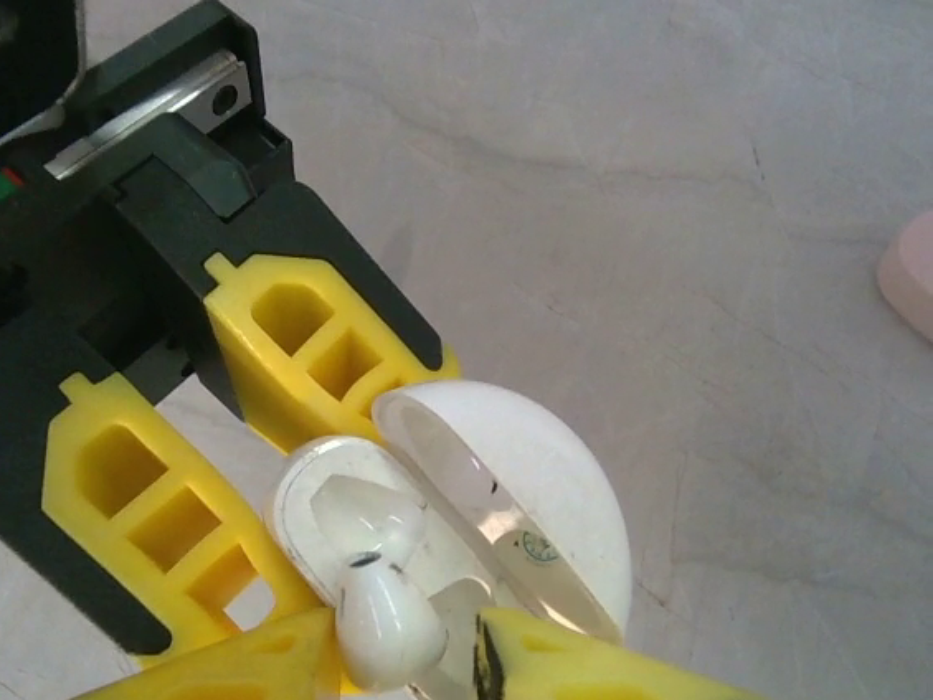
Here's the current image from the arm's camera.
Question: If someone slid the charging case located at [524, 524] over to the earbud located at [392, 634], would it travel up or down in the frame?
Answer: down

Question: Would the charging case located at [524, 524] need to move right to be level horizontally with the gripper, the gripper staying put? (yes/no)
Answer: no

